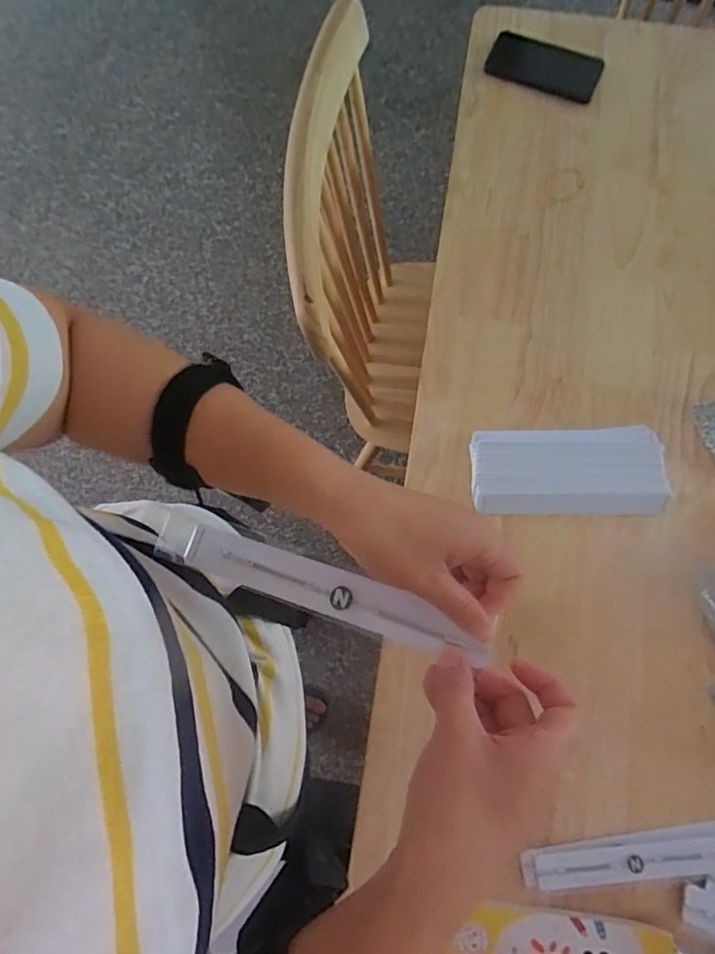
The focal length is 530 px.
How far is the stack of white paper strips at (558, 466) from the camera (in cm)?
58.3
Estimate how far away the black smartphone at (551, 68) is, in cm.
71.6
